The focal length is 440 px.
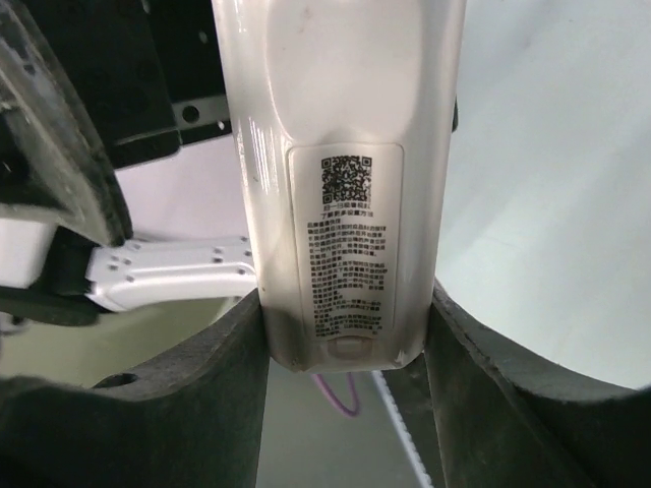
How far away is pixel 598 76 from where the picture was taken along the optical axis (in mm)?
365

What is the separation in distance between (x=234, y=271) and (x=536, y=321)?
0.270 meters

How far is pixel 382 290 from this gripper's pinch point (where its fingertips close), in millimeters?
38

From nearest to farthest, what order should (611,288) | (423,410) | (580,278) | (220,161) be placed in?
(611,288) → (580,278) → (423,410) → (220,161)

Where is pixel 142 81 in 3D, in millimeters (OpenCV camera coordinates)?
(-56, -50, 138)

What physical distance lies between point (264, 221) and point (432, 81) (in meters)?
0.048

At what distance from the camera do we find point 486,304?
0.399 m

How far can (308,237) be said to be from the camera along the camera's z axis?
4.07 inches

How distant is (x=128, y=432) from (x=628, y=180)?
38.0cm

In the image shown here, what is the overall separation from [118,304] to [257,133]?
0.394 meters

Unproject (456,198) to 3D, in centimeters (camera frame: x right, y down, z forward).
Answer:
(14.2, -4.9, 46.7)

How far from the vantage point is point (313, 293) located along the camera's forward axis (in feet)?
0.367

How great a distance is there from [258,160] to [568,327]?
324mm

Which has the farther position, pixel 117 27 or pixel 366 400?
pixel 366 400

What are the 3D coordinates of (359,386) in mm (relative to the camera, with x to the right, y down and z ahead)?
(40, 167, 508)

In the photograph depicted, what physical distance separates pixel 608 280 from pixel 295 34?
32.6cm

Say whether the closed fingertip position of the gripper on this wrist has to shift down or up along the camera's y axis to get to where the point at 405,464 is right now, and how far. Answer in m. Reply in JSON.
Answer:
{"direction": "down", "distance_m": 0.198}

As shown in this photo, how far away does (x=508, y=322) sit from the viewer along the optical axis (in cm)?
37.6

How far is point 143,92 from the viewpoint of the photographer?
139 millimetres

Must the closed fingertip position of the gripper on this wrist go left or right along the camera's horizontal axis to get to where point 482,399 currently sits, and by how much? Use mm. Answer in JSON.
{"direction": "right", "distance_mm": 22}

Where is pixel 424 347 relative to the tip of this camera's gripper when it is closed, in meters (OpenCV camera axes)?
(0.022, 0.014, -0.016)

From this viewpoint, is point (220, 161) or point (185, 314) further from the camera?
point (185, 314)

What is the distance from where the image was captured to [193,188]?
713mm

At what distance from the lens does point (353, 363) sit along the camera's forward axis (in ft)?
0.407

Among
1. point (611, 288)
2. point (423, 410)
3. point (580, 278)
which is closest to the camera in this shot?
point (611, 288)

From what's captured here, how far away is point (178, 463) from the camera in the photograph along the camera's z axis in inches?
2.64

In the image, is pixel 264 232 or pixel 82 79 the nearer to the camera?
pixel 264 232
